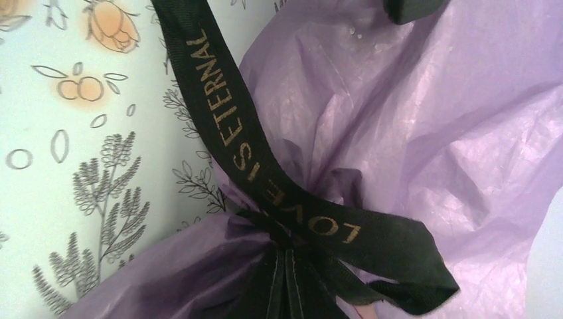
Could you estimate how far the point at x=410, y=118 is from the camera? No need to be exact. Write numbers in words.
eleven centimetres

How far is the point at x=156, y=58 from the point at x=410, y=118? No need to be exact. Write numbers in words.
eleven centimetres

Under 20 centimetres from the camera, the point at x=74, y=62? Yes or no?
yes

Under 5 centimetres from the camera, the point at x=90, y=222? Yes or no?
no

How much is the distance from the point at x=46, y=86 to the point at x=90, y=222? No need to be exact. Write numbers in words.
five centimetres

Does the point at x=348, y=182 sit beyond the 6 centimetres mark from the camera? Yes or no?
yes

quick check: the point at x=469, y=139 or the point at x=46, y=86 closer to cam?
the point at x=46, y=86

